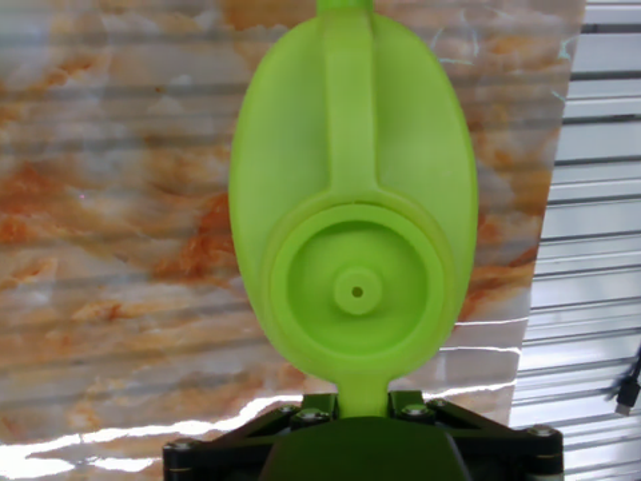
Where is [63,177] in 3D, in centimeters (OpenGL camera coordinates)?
(-20.4, 5.0, -50.0)

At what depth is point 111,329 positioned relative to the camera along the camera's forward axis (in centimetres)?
56.3

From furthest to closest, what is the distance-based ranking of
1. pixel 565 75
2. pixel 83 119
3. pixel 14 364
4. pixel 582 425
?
pixel 582 425, pixel 14 364, pixel 565 75, pixel 83 119

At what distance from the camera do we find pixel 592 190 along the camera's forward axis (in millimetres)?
572

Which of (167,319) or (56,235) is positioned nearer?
(56,235)

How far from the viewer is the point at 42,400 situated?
0.584 metres

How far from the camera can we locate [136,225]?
525 mm

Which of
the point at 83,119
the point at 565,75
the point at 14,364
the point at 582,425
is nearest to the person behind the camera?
the point at 83,119

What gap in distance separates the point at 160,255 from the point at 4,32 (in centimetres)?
20.3

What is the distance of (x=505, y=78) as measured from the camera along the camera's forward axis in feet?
1.683

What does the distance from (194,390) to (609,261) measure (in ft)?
1.451

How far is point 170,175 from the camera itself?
51.1 cm

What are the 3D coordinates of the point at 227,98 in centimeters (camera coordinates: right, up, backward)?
(-7.3, 11.3, -49.1)

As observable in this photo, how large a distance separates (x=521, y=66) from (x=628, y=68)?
104mm

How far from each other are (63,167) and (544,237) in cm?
43.7

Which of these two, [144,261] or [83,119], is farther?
[144,261]

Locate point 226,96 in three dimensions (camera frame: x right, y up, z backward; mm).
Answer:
(-74, 114, -490)

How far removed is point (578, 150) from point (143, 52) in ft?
1.271

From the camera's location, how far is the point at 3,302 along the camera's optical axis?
1.766 ft

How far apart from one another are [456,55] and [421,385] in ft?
1.117

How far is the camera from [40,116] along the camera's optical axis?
0.479 metres

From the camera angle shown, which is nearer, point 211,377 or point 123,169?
point 123,169

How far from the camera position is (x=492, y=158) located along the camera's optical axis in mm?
543
